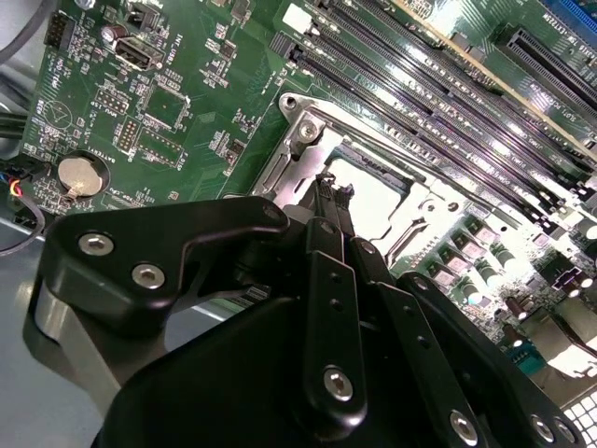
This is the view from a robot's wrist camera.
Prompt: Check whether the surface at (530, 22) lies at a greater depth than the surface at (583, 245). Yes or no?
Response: no

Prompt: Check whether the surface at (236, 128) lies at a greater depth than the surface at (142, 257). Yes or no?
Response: yes

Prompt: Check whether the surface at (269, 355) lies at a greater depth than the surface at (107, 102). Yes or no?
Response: no

